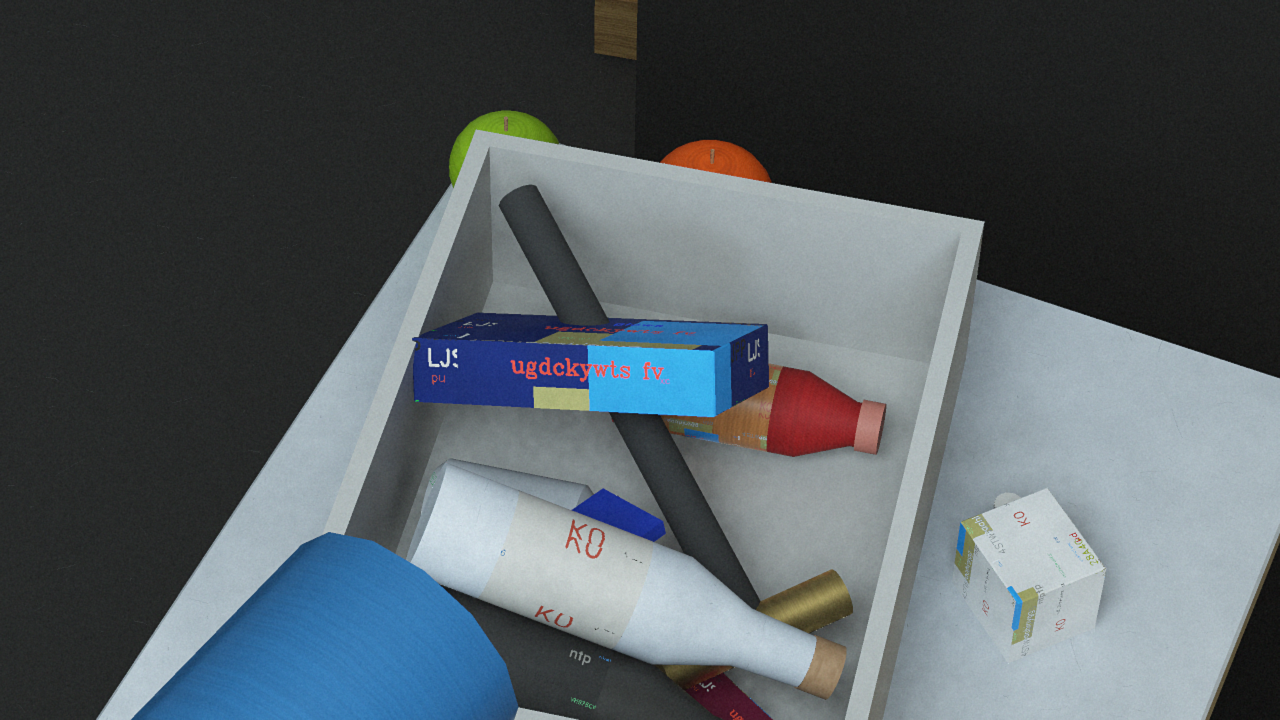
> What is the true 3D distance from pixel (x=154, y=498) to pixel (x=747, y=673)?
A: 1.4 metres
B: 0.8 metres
A
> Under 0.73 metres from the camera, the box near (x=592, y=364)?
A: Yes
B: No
B
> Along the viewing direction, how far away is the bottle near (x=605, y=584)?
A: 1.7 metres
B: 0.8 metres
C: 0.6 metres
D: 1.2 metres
A
